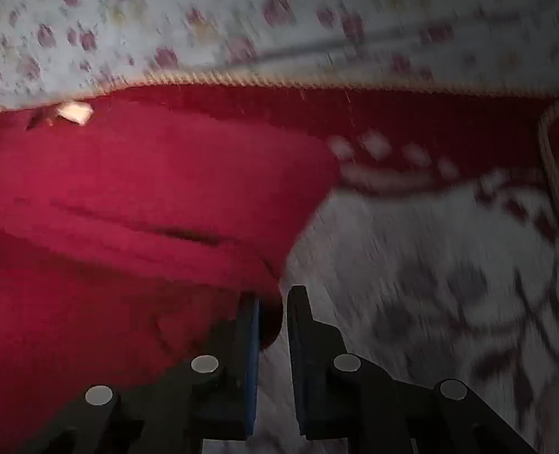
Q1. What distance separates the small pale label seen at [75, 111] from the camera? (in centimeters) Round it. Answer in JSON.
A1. {"value_cm": 26}

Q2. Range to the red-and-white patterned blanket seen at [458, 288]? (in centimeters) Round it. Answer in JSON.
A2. {"value_cm": 17}

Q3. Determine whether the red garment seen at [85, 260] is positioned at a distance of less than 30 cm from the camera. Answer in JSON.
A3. {"value": true}

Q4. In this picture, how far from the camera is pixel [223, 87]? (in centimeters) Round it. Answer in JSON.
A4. {"value_cm": 29}

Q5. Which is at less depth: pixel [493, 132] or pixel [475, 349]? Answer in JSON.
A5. {"value": "pixel [475, 349]"}

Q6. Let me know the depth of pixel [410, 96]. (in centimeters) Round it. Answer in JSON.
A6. {"value_cm": 27}

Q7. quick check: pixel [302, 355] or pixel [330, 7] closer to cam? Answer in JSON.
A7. {"value": "pixel [302, 355]"}

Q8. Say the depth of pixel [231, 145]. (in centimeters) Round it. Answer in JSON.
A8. {"value_cm": 22}

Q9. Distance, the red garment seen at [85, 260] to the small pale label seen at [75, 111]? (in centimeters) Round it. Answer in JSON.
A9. {"value_cm": 17}

